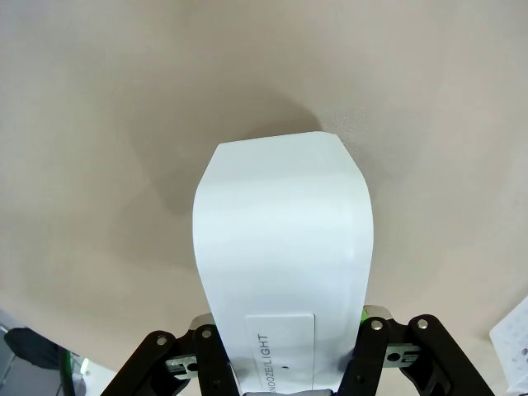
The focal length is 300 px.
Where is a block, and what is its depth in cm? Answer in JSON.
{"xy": [284, 240], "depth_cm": 7.3}
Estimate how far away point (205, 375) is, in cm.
7.9
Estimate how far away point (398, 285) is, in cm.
18.3
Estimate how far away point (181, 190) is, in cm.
14.4
